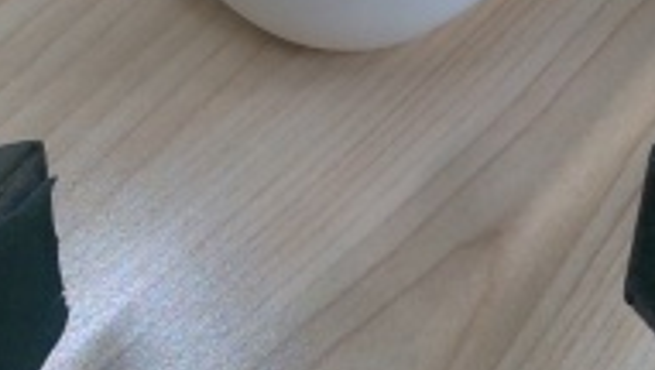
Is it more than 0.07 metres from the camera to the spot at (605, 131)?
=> yes
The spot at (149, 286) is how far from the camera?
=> about 0.127 metres
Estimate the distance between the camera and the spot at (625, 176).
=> about 0.147 metres
